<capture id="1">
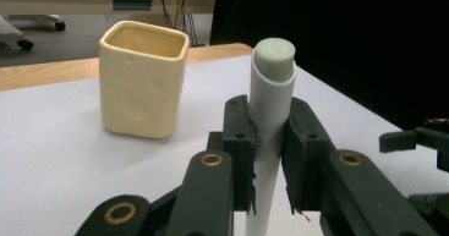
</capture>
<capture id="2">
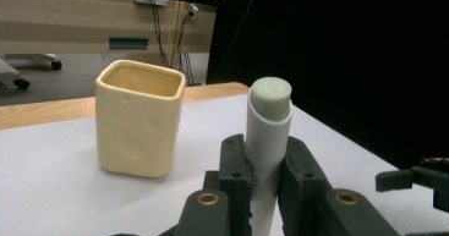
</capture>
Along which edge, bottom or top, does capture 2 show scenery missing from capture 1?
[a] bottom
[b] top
b
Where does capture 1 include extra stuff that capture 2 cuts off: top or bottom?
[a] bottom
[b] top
a
